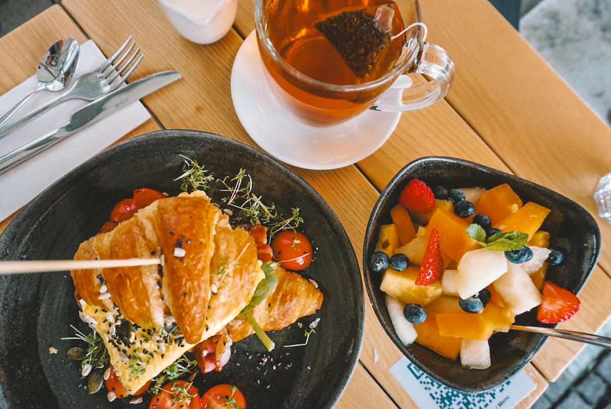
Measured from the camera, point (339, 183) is 48.1 cm away.
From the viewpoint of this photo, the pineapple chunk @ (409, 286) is 42.7 cm away.
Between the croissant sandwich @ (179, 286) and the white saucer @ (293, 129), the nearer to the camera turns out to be the croissant sandwich.
